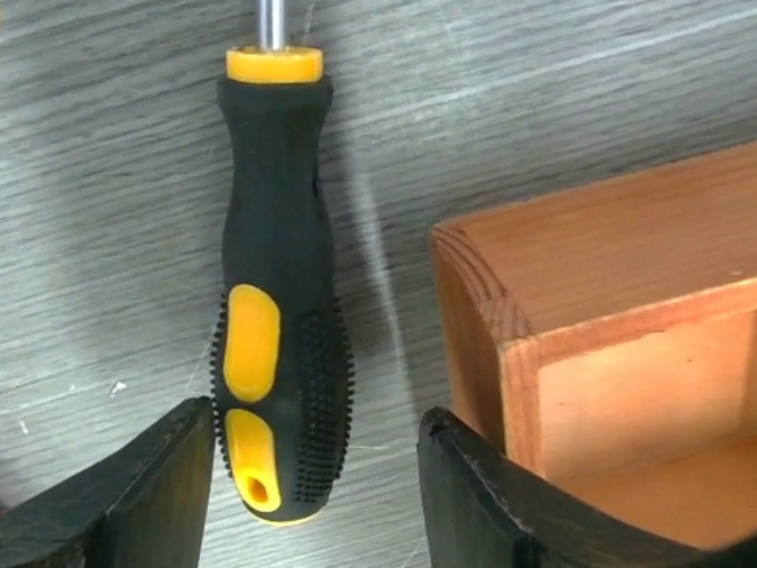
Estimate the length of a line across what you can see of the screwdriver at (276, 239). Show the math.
Real size ≈ 2.1 cm
Edge pixels: (222, 239), (333, 239)
Size in the image = 333 − 222 = 111 px
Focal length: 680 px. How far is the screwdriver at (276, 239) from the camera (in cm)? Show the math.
Depth = focal length × real size / size in the image = 680 × 2.1 / 111 = 12.9 cm
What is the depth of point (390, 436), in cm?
18.0
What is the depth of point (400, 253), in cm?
15.2
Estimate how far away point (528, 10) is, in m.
0.127
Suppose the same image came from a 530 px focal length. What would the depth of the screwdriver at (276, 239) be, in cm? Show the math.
Depth = focal length × real size / size in the image = 530 × 2.1 / 111 = 10.0 cm
